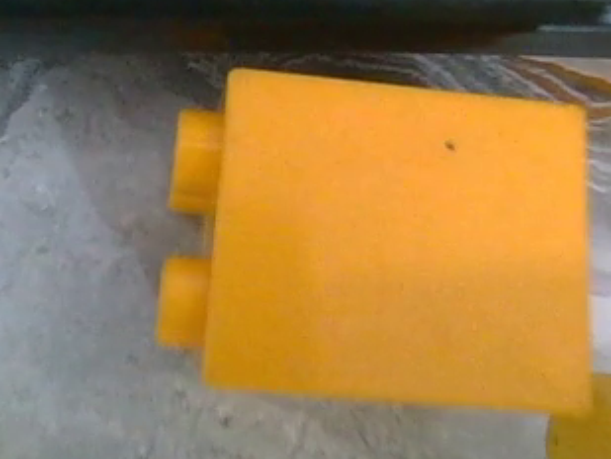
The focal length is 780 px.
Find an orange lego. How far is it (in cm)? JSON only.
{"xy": [396, 258], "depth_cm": 7.7}
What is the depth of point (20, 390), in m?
0.100
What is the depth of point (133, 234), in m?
0.106
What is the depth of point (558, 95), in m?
0.116
